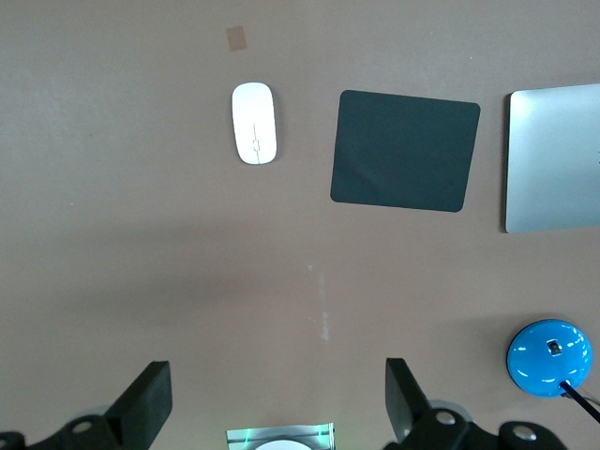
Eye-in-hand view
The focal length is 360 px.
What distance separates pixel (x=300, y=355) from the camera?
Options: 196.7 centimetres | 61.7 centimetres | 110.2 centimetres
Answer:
61.7 centimetres
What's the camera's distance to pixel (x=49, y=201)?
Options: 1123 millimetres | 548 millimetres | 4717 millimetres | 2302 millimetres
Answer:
548 millimetres
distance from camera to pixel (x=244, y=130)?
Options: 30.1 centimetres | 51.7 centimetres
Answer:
51.7 centimetres
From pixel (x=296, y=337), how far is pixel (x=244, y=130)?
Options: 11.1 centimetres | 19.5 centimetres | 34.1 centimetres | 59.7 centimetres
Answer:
34.1 centimetres
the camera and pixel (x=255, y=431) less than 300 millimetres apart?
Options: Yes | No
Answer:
No
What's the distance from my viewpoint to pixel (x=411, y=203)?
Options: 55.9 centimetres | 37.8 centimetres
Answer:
55.9 centimetres
